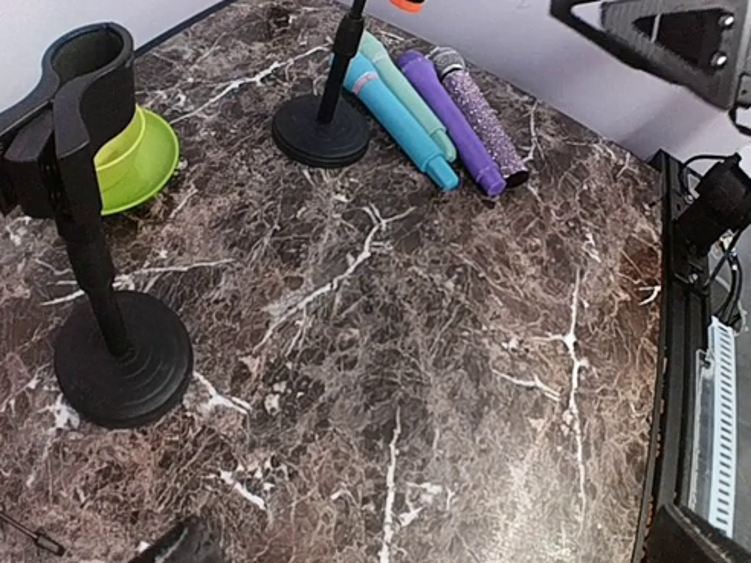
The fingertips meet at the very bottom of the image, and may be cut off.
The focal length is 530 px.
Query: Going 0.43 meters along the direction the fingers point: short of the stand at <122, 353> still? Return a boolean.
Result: false
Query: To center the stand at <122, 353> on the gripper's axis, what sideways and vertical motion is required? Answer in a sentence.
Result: In the gripper's frame, pointing the fingers straight at the stand at <122, 353> calls for a shift of 0.218 meters to the left and 0.098 meters down.
